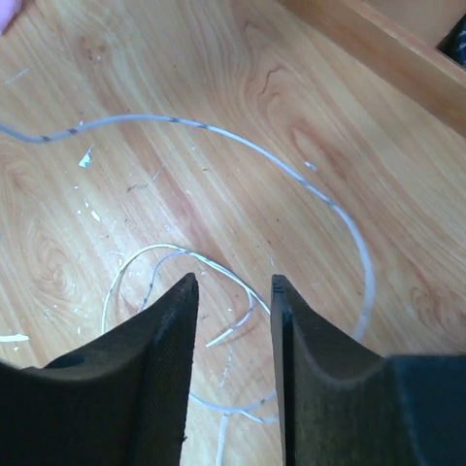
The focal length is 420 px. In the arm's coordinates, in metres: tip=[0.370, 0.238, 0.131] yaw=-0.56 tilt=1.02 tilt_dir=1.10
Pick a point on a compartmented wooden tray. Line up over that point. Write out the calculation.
Compartmented wooden tray: pixel (388, 31)
Spot straight below the gripper: (272, 289)
Gap right in the image ≈ 0.070 m
Gap up in the image ≈ 0.136 m
Image right, in the arm's axes = (cos(yaw), sin(yaw)) = (cos(-0.56), sin(-0.56)) = (0.847, -0.531)
Image up, in the arm's axes = (-sin(yaw), cos(yaw)) = (0.531, 0.847)
Move = gap right * image right + gap up * image up = 0.070 * (0.847, -0.531) + 0.136 * (0.531, 0.847) = (0.132, 0.078) m
New position = tip + move = (0.370, 0.238) + (0.132, 0.078) = (0.502, 0.316) m
Distance to move = sqrt(0.132^2 + 0.078^2) = 0.153 m
Lined up before moving (within 0.02 m)? 0.153 >= 0.02, so no
